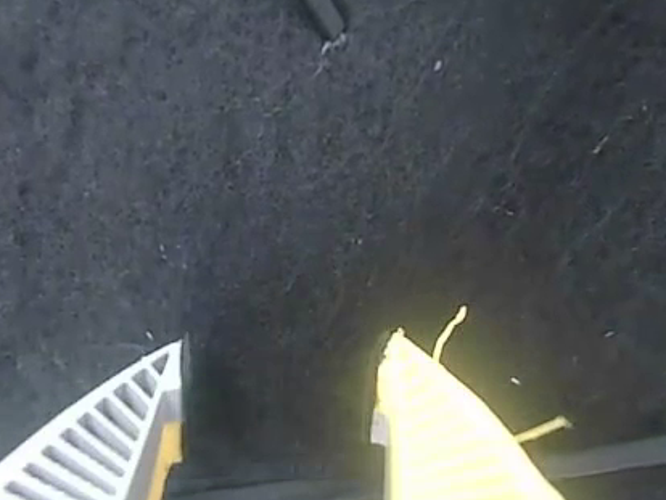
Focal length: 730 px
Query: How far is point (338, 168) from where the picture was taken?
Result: about 131 mm
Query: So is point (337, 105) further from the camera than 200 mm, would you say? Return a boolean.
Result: false
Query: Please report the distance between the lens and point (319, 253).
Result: about 132 mm
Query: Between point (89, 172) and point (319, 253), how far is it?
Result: about 43 mm
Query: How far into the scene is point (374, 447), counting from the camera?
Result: about 137 mm
